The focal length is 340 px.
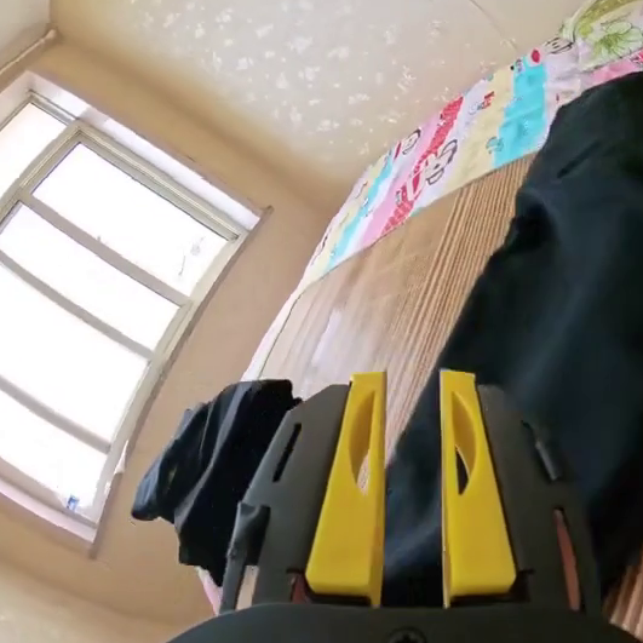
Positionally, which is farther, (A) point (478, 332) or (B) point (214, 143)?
(B) point (214, 143)

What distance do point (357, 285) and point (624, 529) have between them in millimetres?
697

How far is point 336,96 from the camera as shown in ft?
4.830

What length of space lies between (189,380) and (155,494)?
93.3 centimetres

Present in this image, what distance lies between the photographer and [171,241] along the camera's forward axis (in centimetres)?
201.7

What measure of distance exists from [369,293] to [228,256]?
1419 mm

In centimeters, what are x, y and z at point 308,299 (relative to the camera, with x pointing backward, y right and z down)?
(-111.9, -4.4, -7.1)

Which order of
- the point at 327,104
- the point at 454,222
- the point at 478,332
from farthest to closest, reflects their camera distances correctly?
1. the point at 327,104
2. the point at 454,222
3. the point at 478,332

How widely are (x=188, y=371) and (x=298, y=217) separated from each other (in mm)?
1072

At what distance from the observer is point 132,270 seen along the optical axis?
1.859m

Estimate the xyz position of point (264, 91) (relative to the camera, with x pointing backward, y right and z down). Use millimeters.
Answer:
(-1616, -354, -1197)

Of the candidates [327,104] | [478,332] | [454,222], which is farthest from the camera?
[327,104]

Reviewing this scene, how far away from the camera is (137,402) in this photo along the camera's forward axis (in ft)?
5.402

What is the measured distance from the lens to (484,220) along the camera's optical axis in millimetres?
472

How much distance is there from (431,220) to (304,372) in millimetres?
424

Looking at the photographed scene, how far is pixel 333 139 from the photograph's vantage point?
1703 millimetres

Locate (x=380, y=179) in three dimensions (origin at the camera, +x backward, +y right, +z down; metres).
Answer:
(-1.310, 0.213, -0.570)

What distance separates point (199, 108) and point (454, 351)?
88.14 inches

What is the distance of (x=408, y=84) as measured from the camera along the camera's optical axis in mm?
1249

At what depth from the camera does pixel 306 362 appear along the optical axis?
790mm

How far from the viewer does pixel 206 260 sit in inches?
82.14

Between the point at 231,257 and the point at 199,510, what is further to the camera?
the point at 231,257

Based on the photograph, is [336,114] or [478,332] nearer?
[478,332]
